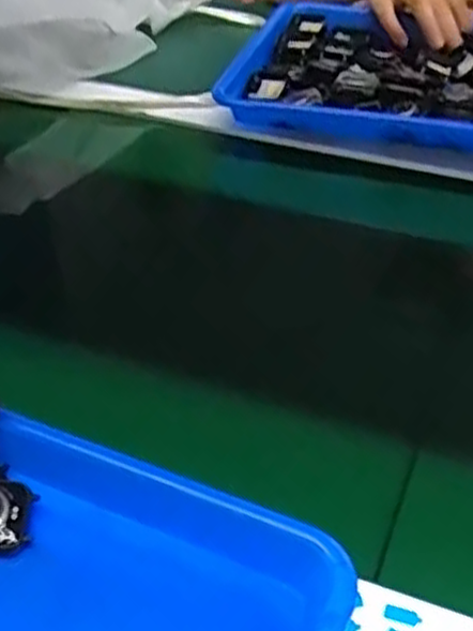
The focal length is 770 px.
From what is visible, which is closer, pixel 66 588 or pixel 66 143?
pixel 66 588

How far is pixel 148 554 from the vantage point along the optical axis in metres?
0.36

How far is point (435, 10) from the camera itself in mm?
730

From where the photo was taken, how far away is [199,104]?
705 millimetres

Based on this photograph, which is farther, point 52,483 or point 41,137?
point 41,137

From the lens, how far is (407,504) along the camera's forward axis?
0.40m

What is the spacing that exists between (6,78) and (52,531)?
1.711ft

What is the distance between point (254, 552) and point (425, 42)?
0.56 meters

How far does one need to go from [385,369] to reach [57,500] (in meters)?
0.64

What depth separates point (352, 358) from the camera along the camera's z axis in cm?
96.4

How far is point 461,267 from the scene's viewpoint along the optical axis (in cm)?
92.5

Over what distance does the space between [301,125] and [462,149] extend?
0.13 m

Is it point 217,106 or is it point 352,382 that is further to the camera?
point 352,382

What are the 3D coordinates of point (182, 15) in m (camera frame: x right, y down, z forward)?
(-0.057, -0.304, 0.837)

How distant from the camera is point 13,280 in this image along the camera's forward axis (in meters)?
0.93

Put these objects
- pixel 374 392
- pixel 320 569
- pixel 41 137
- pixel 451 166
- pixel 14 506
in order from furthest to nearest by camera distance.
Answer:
pixel 374 392, pixel 41 137, pixel 451 166, pixel 14 506, pixel 320 569

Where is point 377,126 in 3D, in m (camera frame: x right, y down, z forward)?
(0.111, -0.147, 0.644)

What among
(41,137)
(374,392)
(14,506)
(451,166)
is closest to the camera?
(14,506)

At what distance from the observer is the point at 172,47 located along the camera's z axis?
0.87 m

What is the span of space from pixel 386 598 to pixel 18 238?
66.1 centimetres

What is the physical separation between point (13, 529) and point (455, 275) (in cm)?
69.2

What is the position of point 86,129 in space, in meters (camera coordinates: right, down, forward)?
(-0.158, -0.192, 0.831)

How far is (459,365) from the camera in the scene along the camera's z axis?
0.95m
